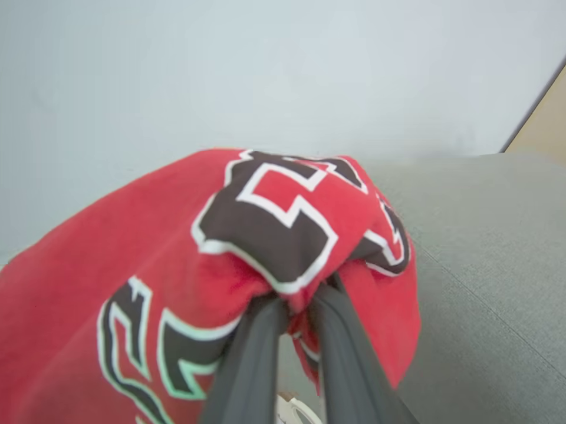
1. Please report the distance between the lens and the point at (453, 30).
73.7 centimeters.
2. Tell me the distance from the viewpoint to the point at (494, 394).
Approximately 32.8 centimeters.
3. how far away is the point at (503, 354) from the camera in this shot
33.0 centimeters.
